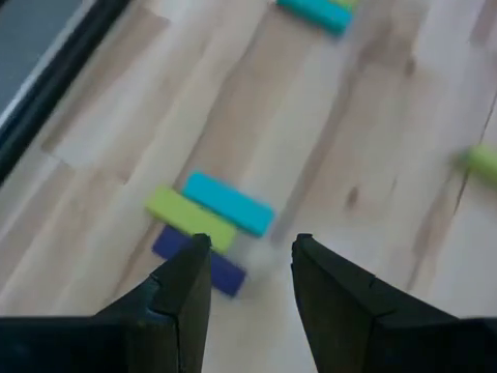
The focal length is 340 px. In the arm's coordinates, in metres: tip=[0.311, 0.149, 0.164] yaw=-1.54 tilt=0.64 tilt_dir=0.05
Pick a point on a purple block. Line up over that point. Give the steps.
Purple block: pixel (227, 274)
Going straight down, the gripper lands at: (240, 273)
Gap right in the image ≈ -0.010 m
Gap up in the image ≈ -0.001 m
Image right, in the arm's axes = (cos(yaw), sin(yaw)) = (cos(-1.54), sin(-1.54)) = (0.031, -1.000)
Image up, in the arm's axes = (-sin(yaw), cos(yaw)) = (1.000, 0.031)
Move = gap right × image right + gap up × image up = -0.010 × (0.031, -1.000) + (-0.001) × (1.000, 0.031) = (-0.001, 0.010) m
New position = tip + move = (0.311, 0.149) + (-0.001, 0.010) = (0.310, 0.159) m
Length of the move = √((-0.001)² + 0.010²) = 0.010 m
Already lined up (within 0.02 m)? 0.010 < 0.02, so yes
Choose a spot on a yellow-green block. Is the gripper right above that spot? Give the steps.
Yellow-green block: pixel (170, 206)
Going straight down, the gripper lands at: (240, 273)
Gap right in the image ≈ -0.056 m
Gap up in the image ≈ 0.054 m
Image right, in the arm's axes = (cos(yaw), sin(yaw)) = (cos(-1.54), sin(-1.54)) = (0.031, -1.000)
Image up, in the arm's axes = (-sin(yaw), cos(yaw)) = (1.000, 0.031)
Move = gap right × image right + gap up × image up = -0.056 × (0.031, -1.000) + 0.054 × (1.000, 0.031) = (0.052, 0.058) m
New position = tip + move = (0.311, 0.149) + (0.052, 0.058) = (0.363, 0.207) m
Length of the move = √(0.052² + 0.058²) = 0.078 m
Lined up (within 0.02 m)? 0.078 ≥ 0.02, so no
